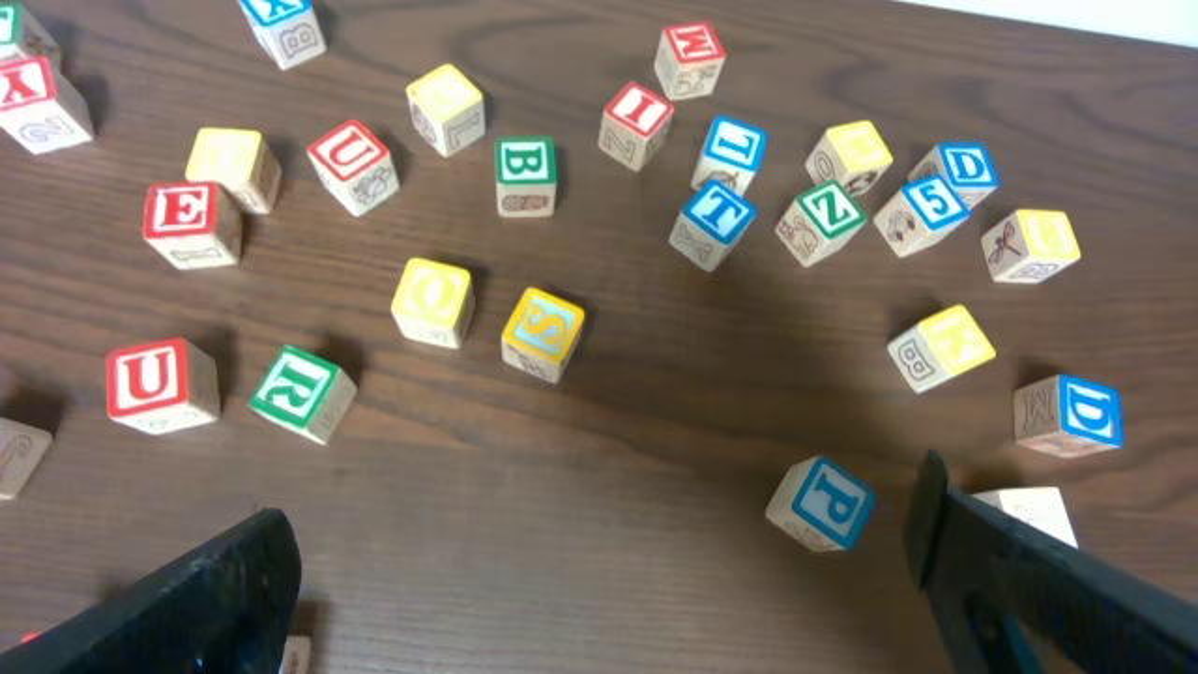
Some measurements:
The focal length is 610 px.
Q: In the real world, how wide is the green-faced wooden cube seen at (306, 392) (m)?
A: about 0.036 metres
